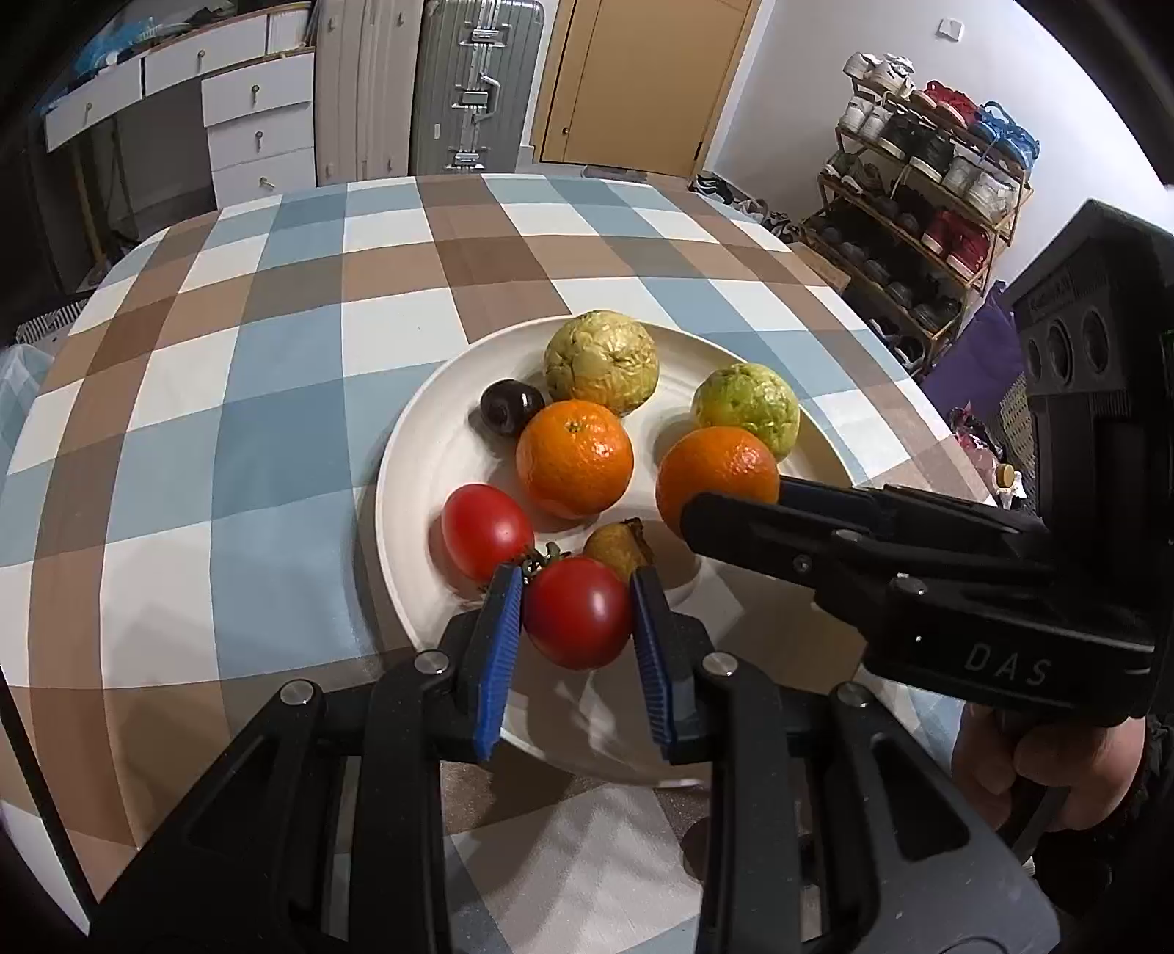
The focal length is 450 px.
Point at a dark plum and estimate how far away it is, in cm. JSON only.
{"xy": [511, 406], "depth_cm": 18.0}
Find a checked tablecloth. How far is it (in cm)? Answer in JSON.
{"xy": [294, 368], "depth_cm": 19.9}
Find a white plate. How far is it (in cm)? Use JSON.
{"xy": [426, 441], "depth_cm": 17.1}
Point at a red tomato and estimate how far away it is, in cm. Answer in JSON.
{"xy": [578, 611], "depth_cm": 11.0}
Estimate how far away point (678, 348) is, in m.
0.23
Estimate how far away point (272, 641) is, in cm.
12.5
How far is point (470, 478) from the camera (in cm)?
17.7
